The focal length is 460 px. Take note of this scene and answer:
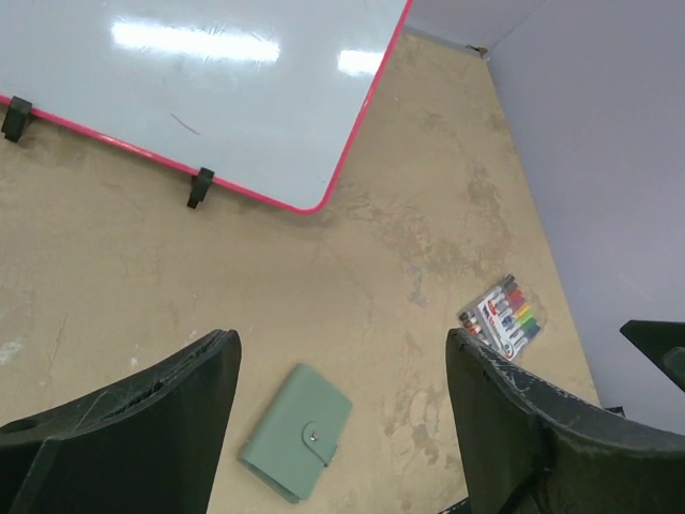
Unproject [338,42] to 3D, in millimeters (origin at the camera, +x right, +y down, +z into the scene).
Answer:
(-3, -205, 441)

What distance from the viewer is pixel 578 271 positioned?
79.5 centimetres

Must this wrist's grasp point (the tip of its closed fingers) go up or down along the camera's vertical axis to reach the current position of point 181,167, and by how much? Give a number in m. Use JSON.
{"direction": "up", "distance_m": 0.110}

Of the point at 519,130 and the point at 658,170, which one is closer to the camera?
the point at 658,170

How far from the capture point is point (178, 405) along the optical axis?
9.9 cm

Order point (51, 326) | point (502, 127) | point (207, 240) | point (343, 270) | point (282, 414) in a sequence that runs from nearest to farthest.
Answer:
point (51, 326)
point (282, 414)
point (207, 240)
point (343, 270)
point (502, 127)

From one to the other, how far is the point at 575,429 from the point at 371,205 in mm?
543

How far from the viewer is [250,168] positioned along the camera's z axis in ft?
1.49

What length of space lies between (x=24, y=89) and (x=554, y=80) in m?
0.81

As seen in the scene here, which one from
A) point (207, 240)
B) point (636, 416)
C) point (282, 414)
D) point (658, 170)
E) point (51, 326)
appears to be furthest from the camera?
point (636, 416)

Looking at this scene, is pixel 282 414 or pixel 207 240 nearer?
pixel 282 414

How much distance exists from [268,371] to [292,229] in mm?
160

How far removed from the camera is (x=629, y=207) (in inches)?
28.31

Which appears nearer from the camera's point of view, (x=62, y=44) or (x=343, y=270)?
(x=62, y=44)

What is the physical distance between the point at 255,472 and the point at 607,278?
2.122 feet

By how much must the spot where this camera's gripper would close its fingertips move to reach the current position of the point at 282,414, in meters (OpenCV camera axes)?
(-0.056, 0.121, 0.282)

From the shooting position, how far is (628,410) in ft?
2.41

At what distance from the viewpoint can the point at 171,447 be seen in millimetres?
96

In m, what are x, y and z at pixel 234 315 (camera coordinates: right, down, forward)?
(-0.105, 0.057, 0.454)

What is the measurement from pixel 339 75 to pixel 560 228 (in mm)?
559

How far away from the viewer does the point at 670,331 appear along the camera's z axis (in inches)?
12.55

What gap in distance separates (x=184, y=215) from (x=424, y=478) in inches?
15.16

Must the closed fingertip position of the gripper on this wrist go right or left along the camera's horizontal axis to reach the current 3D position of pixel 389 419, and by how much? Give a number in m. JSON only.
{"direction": "right", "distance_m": 0.053}

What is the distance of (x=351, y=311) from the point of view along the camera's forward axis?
1.742 ft

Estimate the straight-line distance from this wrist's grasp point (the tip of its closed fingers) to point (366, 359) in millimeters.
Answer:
384

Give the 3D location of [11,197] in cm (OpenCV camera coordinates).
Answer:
(-26.9, -4.8, 38.5)

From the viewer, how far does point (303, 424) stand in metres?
0.44
